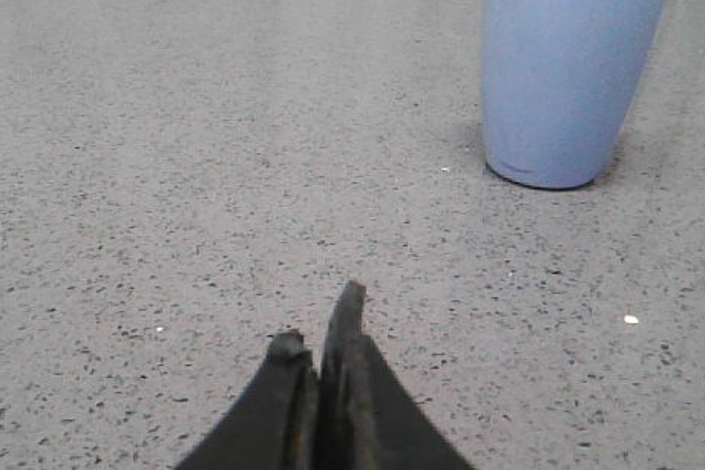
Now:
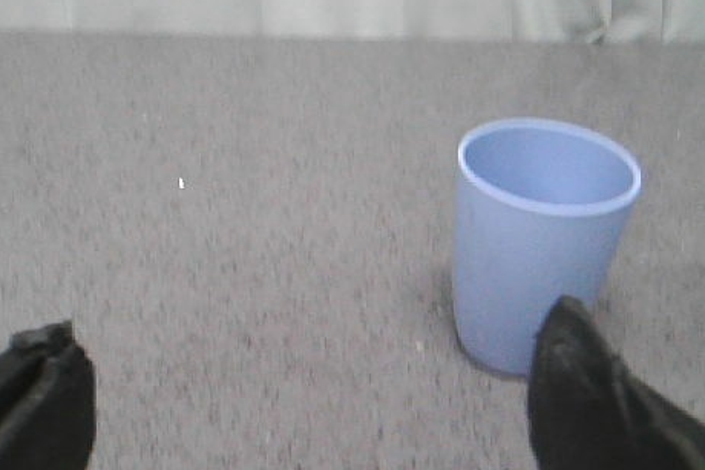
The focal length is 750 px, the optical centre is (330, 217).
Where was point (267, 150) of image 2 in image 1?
[285, 53]
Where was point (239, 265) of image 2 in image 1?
[257, 119]
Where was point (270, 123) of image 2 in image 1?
[288, 38]
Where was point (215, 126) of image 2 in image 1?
[232, 38]
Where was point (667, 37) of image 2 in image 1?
out of view
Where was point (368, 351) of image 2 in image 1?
[392, 172]
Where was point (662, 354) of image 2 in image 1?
[703, 178]
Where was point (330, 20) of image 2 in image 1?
out of view
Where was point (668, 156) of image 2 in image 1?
[693, 63]
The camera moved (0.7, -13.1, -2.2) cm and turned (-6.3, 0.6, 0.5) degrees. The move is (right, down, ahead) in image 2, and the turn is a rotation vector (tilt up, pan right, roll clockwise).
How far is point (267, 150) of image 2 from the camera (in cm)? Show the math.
In image 1: (285, 53)
Lens distortion: small
With the camera's turn undone = (285, 53) rotated by (6.3, -0.6, -0.5) degrees = (274, -36)
Disparity in y = -36 - 150 = -186 px
Pixels from centre = -36 - 217 = -253 px
Depth = (focal length · move down - pixels from centre · move ahead) / disparity = (750 · (-13.1) - (-253) · (-2.2)) / (-186) = (-9825 - 556.6) / (-186) = -10381.6 / (-186) = 55.8 cm
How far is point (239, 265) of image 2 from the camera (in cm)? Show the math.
In image 1: (257, 119)
Lens distortion: small
With the camera's turn undone = (257, 119) rotated by (6.3, -0.6, -0.5) degrees = (246, 34)
Disparity in y = 34 - 265 = -231 px
Pixels from centre = 34 - 217 = -183 px
Depth = (focal length · move down - pixels from centre · move ahead) / disparity = (750 · (-13.1) - (-183) · (-2.2)) / (-231) = (-9825 - 402.6) / (-231) = -10227.6 / (-231) = 44.3 cm
